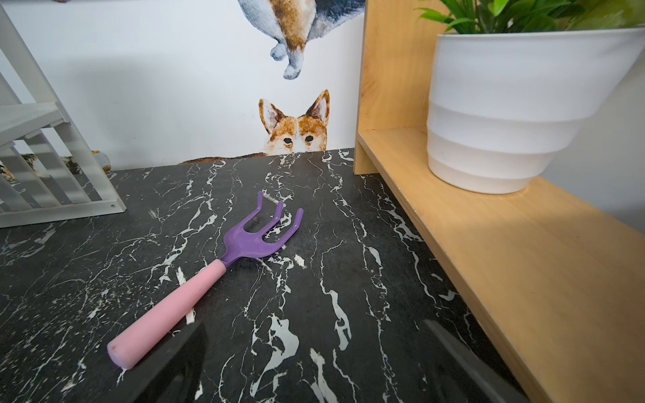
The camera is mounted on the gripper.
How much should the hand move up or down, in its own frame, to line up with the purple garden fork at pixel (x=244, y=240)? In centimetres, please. 7.1 centimetres down
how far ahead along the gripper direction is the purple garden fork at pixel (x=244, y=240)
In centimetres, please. around 16.3 centimetres
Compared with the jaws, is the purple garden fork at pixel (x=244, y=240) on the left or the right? left
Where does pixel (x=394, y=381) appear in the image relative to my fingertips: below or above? below
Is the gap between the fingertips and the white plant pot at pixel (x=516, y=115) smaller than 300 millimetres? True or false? true
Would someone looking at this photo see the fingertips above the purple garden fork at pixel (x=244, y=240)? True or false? false
